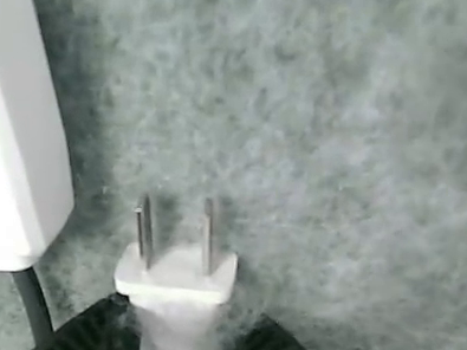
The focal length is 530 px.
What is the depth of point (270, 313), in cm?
11.7
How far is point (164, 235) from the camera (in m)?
0.111
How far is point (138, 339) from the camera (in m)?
0.118
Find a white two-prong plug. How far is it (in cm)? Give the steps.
Position in the image: (179, 287)
Edges: (116, 271), (222, 307)
Apparent span = √((222 - 116)² + (307 - 271)²) = 112 px
Physical span ≈ 2.3 cm
Depth = focal length × physical span / apparent span = 530 × 2.3 / 112 = 10.9 cm
